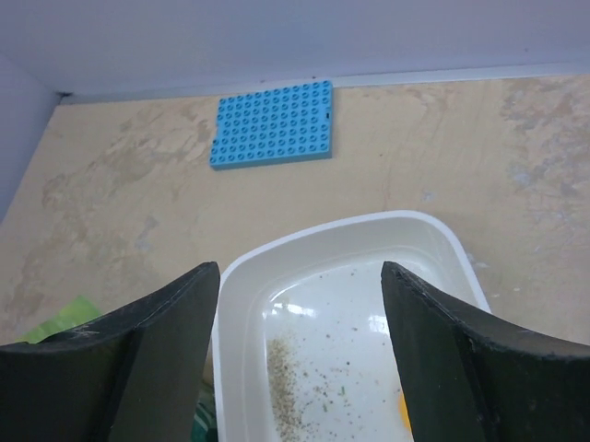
[INFO] pixel (66, 180) range from camera: 68 cm
[INFO] pixel (54, 114) → pixel (183, 216) length: 45 cm
[INFO] pixel (183, 216) distance from lens: 56 cm
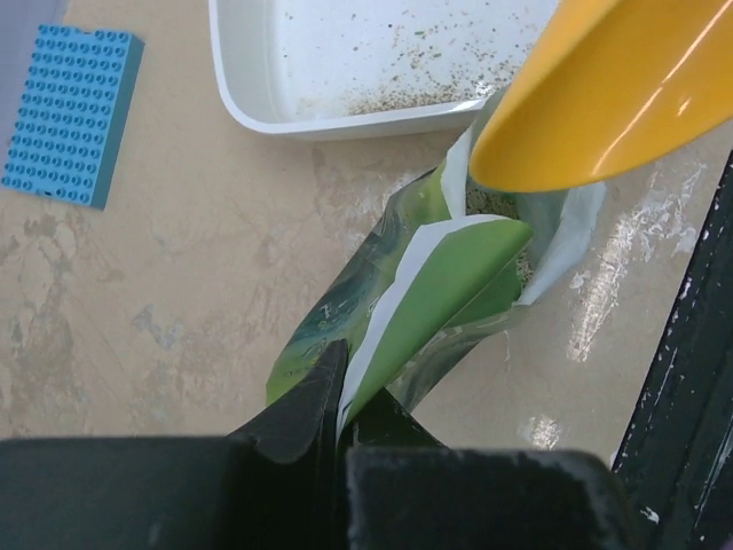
[INFO] pixel (184, 147) range from camera: 47 cm
[INFO] pixel (184, 147) → pixel (675, 338) length: 49 cm
[INFO] pixel (708, 25) distance from lens: 9 cm
